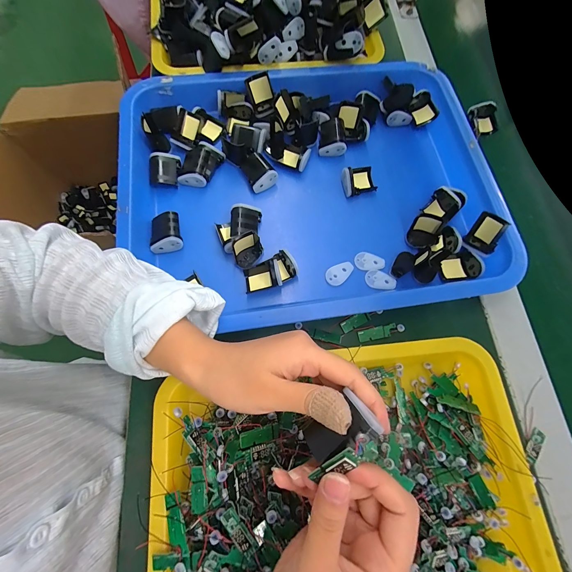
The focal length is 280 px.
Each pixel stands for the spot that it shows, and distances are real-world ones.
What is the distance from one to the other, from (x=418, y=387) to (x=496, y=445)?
78mm

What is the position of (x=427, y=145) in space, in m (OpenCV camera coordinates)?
(0.202, -0.200, 0.395)

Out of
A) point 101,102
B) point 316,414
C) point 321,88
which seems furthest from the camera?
point 101,102

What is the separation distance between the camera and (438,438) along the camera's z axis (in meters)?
0.265

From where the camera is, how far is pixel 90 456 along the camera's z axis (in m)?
0.245

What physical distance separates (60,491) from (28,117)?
3.333 ft

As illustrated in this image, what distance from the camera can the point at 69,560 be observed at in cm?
19.8

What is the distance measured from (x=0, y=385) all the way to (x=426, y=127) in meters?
0.537

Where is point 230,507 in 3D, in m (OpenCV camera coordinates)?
(-0.043, 0.171, 0.213)

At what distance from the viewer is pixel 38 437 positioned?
0.672ft

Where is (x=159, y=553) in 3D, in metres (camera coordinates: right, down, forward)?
(-0.098, 0.208, 0.215)

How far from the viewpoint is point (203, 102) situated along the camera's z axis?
366 millimetres

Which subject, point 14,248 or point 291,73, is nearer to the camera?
point 14,248

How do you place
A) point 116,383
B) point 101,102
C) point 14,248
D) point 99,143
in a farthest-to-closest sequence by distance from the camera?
point 99,143 → point 101,102 → point 116,383 → point 14,248

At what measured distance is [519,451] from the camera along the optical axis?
0.250 metres

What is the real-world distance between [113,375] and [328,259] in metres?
0.272

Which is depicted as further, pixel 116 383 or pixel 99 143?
pixel 99 143

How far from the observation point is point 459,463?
0.251m

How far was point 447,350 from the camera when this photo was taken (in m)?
0.278

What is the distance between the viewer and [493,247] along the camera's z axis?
1.036 feet

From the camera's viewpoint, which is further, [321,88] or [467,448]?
[321,88]

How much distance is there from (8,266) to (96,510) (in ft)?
0.698

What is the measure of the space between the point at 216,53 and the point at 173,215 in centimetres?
22.0
